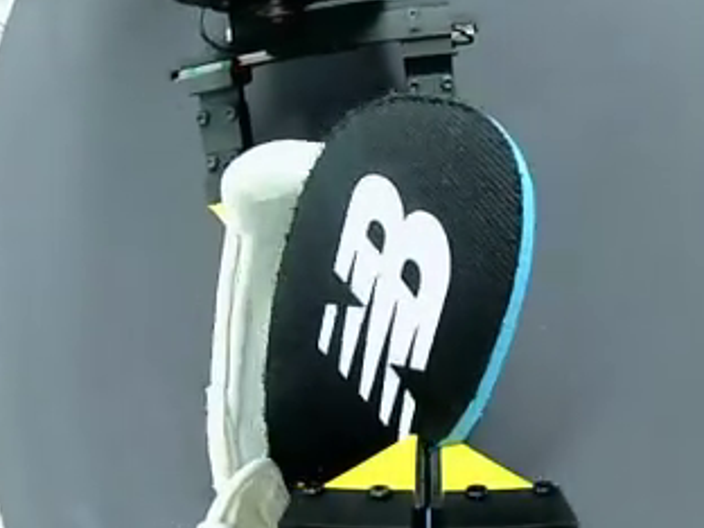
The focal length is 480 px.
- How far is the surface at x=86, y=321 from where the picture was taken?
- 0.275 m
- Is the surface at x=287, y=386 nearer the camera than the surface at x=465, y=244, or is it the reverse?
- the surface at x=465, y=244
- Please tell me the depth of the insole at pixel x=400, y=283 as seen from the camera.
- 0.109 m
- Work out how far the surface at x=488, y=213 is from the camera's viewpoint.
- 0.098 m
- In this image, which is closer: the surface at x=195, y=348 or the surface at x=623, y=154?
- the surface at x=623, y=154
